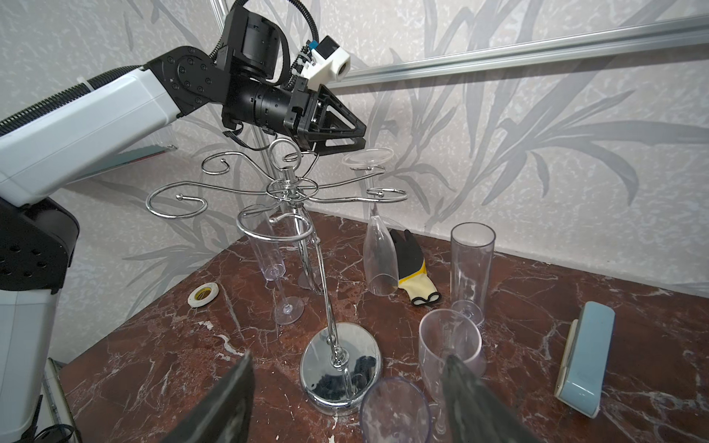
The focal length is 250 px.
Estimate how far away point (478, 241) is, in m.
0.291
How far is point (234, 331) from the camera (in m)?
0.542
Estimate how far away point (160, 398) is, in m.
0.449
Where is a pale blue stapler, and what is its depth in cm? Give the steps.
Location: (584, 357)
Opposite edges: (575, 409), (594, 302)
Span in the image = √((594 - 575)² + (409 - 302)²) = 109 px
Actual span ≈ 15.1 cm
Distance from the camera = focal length · actual span / span in the image = 250 · 15.1 / 109 = 34.6 cm
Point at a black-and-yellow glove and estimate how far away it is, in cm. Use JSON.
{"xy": [408, 261], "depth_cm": 58.0}
